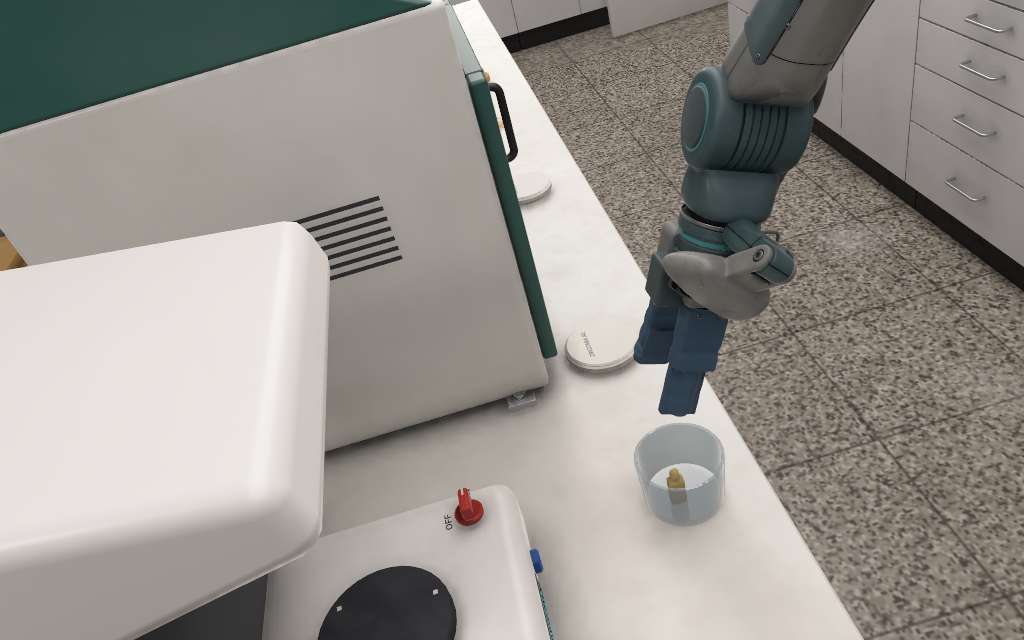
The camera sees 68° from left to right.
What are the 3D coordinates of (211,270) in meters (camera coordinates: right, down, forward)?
(-0.199, -0.033, 0.506)

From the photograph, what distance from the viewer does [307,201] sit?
0.753 metres

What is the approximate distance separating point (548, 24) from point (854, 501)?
3749 millimetres

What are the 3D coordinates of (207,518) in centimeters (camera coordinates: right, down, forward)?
(-13.7, 8.9, 34.4)

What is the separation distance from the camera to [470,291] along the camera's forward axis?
0.847 m

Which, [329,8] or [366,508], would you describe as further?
[366,508]

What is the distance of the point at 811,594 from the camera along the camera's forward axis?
2.209 feet

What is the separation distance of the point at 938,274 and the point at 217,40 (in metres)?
2.241

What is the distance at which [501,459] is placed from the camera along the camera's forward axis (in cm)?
88.5

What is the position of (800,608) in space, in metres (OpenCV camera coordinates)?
(0.251, 0.251, 0.666)

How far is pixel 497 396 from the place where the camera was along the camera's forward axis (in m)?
0.941

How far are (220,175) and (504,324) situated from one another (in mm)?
341

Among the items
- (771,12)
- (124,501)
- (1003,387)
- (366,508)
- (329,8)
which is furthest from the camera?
(1003,387)

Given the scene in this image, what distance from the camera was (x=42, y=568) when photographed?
340 mm

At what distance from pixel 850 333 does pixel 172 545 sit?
2153 millimetres

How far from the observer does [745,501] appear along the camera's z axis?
764 millimetres

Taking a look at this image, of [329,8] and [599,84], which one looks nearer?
[329,8]

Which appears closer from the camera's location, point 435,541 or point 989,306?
point 435,541

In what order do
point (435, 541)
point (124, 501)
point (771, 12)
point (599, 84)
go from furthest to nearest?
1. point (599, 84)
2. point (435, 541)
3. point (771, 12)
4. point (124, 501)

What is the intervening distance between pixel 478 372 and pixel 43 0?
0.552 m

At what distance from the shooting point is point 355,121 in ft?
2.350

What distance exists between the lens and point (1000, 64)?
1918 mm

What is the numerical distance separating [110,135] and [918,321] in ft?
6.937
